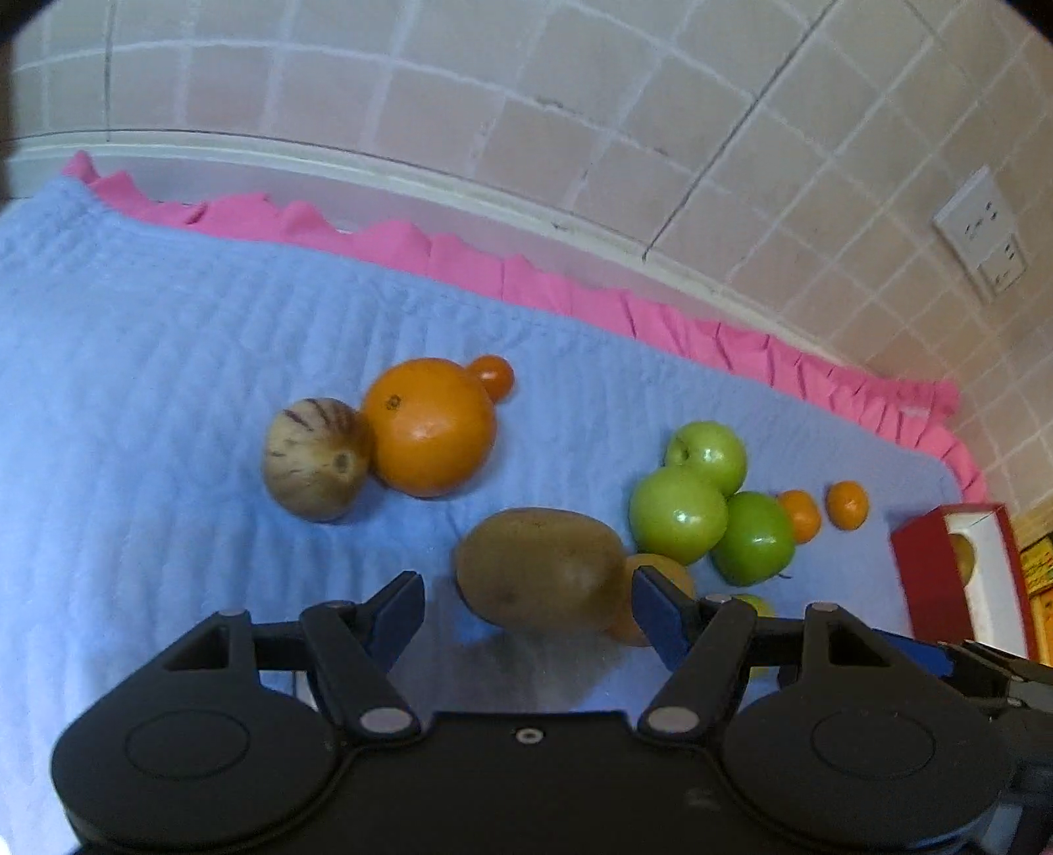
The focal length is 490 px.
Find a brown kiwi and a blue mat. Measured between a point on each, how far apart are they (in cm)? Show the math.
Brown kiwi: at (543, 571), depth ≈ 17.0 cm
Blue mat: at (165, 342), depth ≈ 15.6 cm
Difference in the image plane ≈ 17.6 cm
Depth difference = 17.0 - 15.6 = 1.4 cm
Total distance = √(difference in the image plane² + depth difference²) = √(17.6² + 1.4²) = 17.7 cm
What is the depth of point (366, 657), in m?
0.076
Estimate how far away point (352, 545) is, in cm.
18.5
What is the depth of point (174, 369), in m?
0.154
